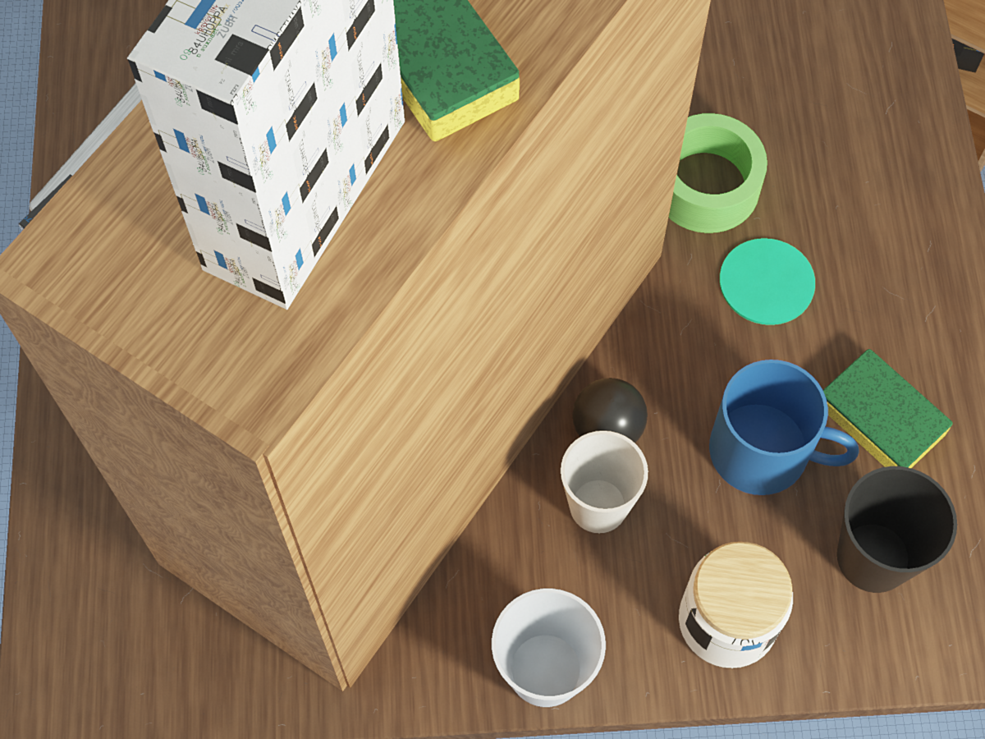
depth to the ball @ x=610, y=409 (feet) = 4.6
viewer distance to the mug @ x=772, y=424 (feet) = 4.8
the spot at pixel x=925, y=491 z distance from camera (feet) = 4.4
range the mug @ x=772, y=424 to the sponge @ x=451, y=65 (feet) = 2.1
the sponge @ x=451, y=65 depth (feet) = 3.1
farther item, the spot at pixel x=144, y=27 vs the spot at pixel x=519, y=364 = spot at pixel x=144, y=27
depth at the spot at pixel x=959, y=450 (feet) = 4.8
